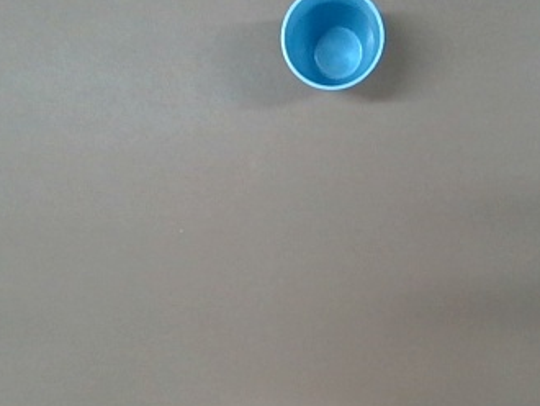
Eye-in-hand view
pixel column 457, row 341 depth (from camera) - 23.9 in.
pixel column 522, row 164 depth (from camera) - 22.9 in.
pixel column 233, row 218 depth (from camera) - 24.5 in.
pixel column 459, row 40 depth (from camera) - 22.7 in.
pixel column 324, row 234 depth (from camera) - 24.1 in.
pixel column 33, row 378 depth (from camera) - 26.3 in.
